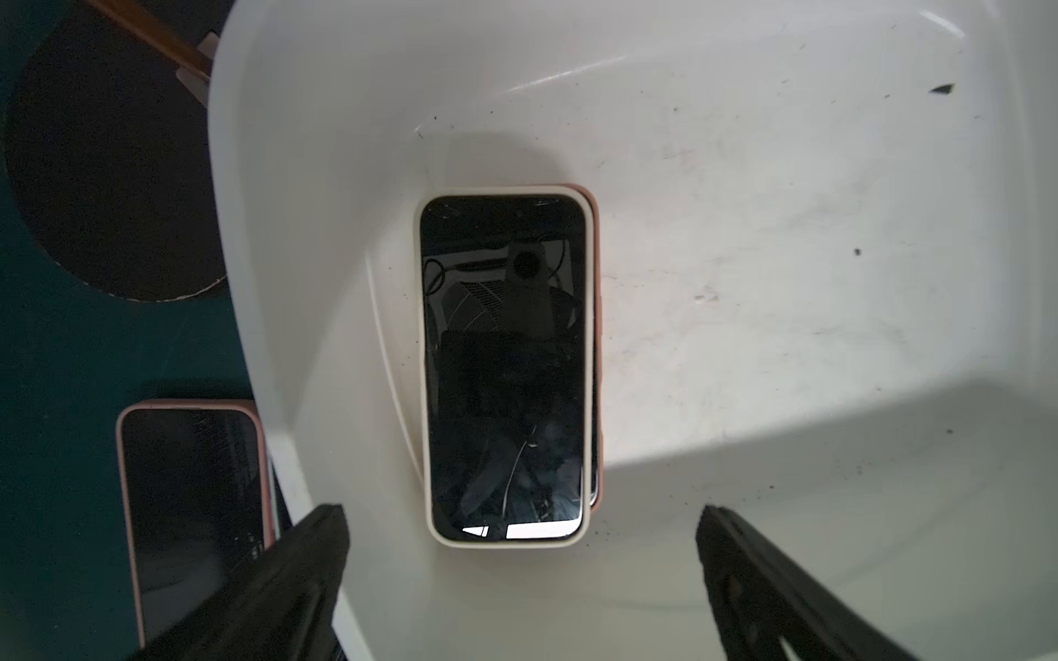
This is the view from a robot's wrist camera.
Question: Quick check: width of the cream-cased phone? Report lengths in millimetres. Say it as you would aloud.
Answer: Seventy-five millimetres

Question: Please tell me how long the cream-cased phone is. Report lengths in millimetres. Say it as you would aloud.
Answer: One hundred forty-six millimetres

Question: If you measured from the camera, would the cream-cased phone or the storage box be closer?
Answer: The cream-cased phone

